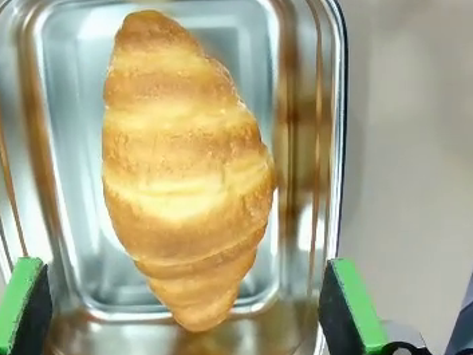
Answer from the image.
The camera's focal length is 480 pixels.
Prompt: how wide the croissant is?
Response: 2.6 in.

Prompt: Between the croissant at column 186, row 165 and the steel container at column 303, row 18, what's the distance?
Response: 2.6 in.

